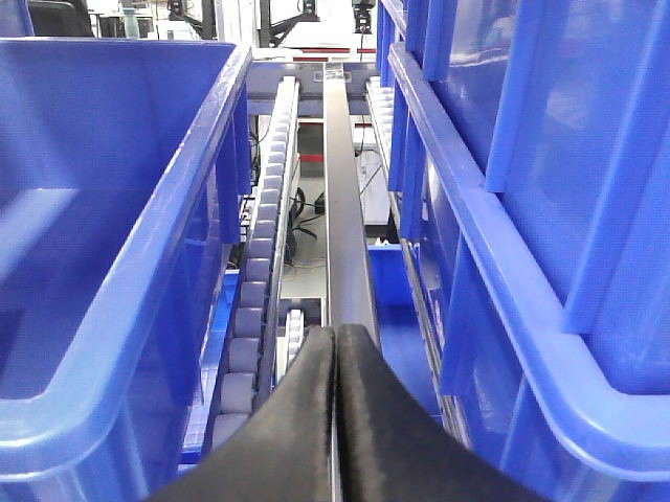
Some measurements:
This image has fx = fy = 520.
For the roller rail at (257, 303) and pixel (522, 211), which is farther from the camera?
the roller rail at (257, 303)
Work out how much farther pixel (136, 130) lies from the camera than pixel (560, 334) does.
about 39.3 centimeters
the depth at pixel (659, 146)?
about 13.5 centimeters
